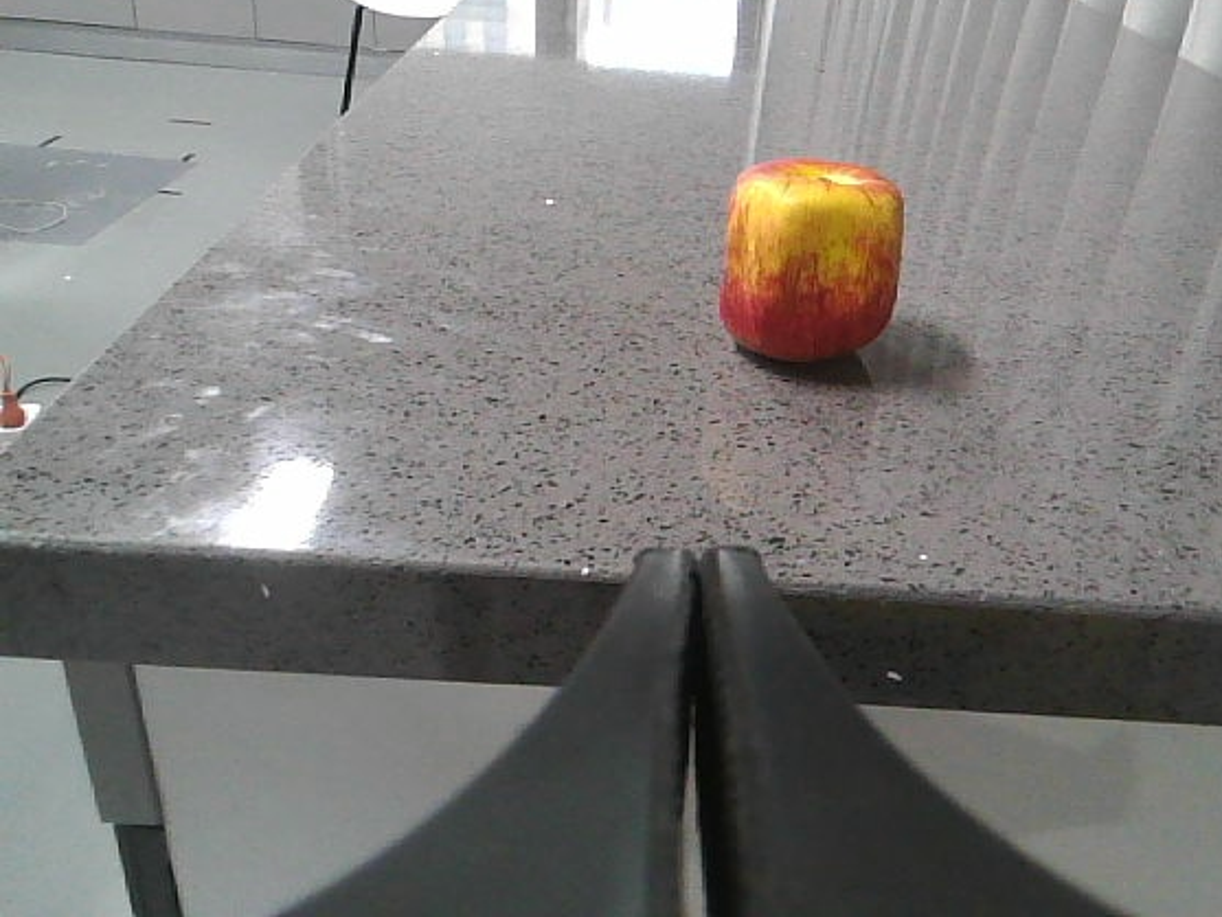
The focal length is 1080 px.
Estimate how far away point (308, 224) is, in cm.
46.9
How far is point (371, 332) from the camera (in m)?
0.39
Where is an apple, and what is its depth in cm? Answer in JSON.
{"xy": [812, 259], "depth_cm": 36.2}
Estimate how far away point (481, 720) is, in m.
0.30
